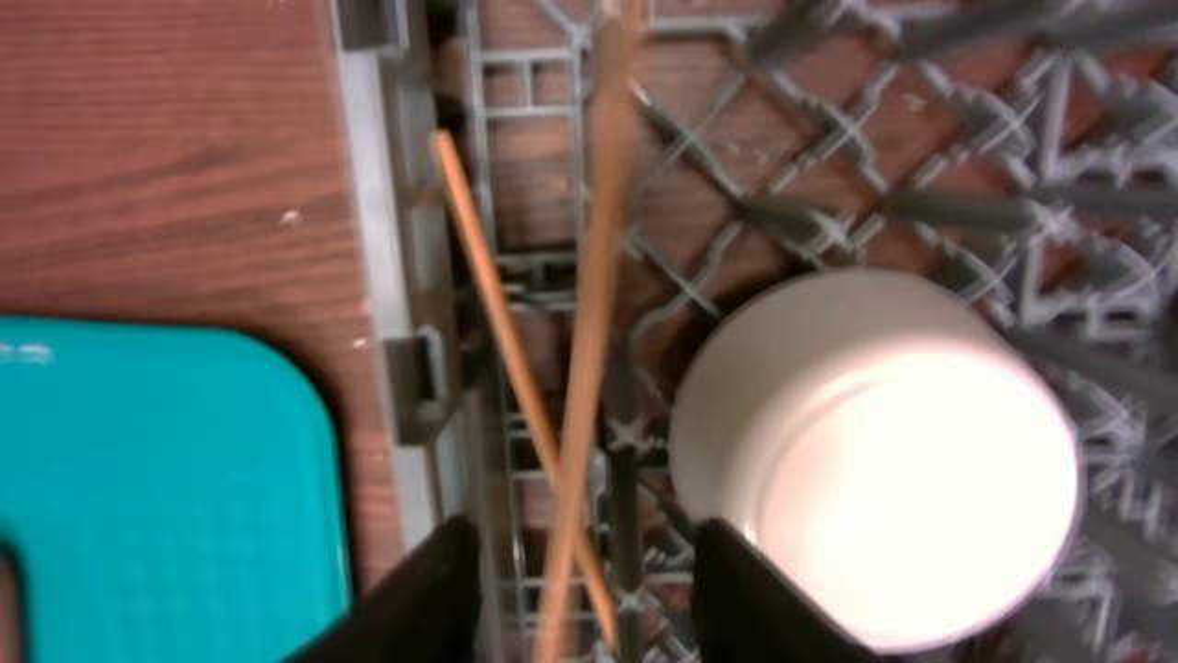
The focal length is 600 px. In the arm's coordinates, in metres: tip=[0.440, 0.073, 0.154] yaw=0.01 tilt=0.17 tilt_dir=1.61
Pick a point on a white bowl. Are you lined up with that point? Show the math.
White bowl: pixel (873, 435)
Spot straight below the gripper: (587, 317)
Gap right in the image ≈ 0.075 m
Gap up in the image ≈ -0.008 m
Image right, in the arm's axes = (cos(yaw), sin(yaw)) = (cos(0.01), sin(0.01)) = (1.000, 0.010)
Image up, in the arm's axes = (-sin(yaw), cos(yaw)) = (-0.010, 1.000)
Move = gap right · image right + gap up · image up = 0.075 · (1.000, 0.010) + (-0.008) · (-0.010, 1.000) = (0.075, -0.007) m
New position = tip + move = (0.440, 0.073) + (0.075, -0.007) = (0.515, 0.066) m
Distance to move = √(0.075² + (-0.007)²) = 0.075 m
Lined up (within 0.02 m)? 0.075 ≥ 0.02, so no
